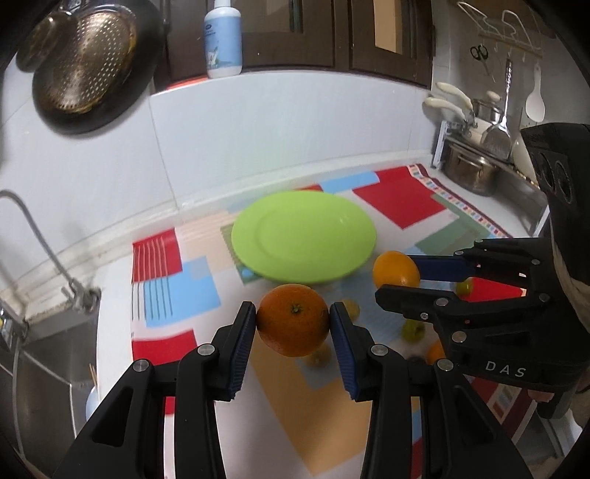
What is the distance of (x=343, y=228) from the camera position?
35.3 cm

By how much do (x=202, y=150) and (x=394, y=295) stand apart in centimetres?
33.9

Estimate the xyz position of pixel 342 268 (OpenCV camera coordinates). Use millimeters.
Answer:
(63, 23, 280)

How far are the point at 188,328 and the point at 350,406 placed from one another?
197 mm

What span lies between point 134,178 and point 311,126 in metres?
0.324

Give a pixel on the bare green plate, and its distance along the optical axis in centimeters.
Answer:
(303,238), 34.0 centimeters

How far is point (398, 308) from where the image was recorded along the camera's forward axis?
0.125 metres

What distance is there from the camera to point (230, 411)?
169 millimetres

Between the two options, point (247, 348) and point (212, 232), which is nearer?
point (247, 348)

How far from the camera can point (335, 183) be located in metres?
0.452

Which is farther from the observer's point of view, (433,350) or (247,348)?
(433,350)

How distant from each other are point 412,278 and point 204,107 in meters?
0.346

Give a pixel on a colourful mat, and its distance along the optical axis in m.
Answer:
(192, 291), 0.278 m

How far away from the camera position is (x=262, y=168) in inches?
15.40

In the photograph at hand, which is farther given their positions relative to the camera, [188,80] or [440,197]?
[440,197]

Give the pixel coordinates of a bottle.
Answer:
(223, 37)

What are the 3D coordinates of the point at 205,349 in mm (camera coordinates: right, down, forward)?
(-32, 37, 74)

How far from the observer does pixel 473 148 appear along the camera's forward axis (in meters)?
0.419

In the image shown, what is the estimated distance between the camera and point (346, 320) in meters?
0.098

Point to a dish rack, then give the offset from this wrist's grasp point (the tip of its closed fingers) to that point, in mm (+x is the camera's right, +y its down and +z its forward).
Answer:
(440, 145), offset (440, -346, 384)

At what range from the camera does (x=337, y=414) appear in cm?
16.6
